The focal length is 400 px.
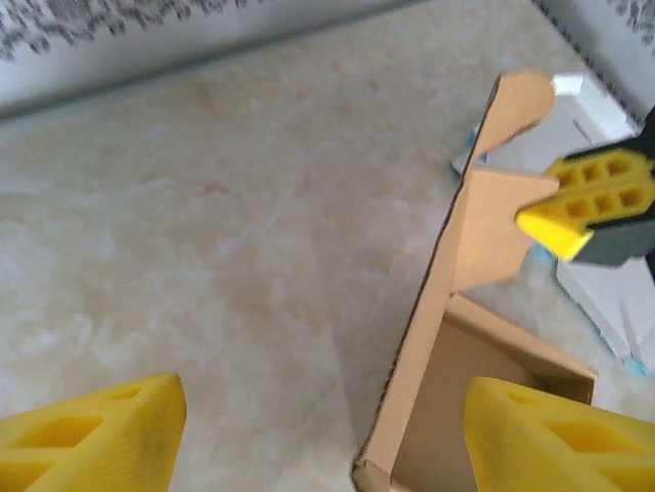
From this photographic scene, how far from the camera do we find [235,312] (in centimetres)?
32.3

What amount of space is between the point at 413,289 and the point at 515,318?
115mm

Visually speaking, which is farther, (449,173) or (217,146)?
(449,173)

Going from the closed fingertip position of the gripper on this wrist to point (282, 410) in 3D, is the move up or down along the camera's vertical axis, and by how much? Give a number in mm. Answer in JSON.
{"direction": "down", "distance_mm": 89}

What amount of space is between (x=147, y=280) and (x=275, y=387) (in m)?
0.130

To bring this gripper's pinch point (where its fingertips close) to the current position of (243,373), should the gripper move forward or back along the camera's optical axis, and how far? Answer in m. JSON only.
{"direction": "forward", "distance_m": 0.216}

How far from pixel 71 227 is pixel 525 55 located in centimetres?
59.9

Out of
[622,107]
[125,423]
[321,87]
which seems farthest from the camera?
[622,107]

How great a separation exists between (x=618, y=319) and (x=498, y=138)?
14.94 inches

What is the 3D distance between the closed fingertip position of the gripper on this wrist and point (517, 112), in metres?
0.155

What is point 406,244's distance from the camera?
1.294 feet

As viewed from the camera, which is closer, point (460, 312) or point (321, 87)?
point (460, 312)

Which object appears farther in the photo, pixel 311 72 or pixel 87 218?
pixel 311 72

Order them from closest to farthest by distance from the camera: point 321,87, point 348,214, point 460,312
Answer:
point 460,312 < point 348,214 < point 321,87

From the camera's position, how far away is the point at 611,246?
0.212m

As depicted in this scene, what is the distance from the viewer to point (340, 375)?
33.1cm

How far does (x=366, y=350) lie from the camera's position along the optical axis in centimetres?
34.6

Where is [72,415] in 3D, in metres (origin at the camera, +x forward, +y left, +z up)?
(0.071, 0.045, -0.030)

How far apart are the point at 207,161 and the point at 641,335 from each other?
1.637 feet

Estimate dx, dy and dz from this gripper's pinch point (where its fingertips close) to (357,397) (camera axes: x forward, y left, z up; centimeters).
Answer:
(23.6, -2.9, -8.7)

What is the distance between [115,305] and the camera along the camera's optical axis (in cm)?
29.8

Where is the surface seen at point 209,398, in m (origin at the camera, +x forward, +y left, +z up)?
(0.297, 0.082, -0.110)

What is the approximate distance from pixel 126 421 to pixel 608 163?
9.86 inches

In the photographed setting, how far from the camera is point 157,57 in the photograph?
1.241ft

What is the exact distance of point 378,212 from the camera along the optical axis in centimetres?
39.7

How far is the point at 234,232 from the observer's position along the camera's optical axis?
0.346 m

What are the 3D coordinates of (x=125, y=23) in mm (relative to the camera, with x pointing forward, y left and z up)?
(331, 162, 188)
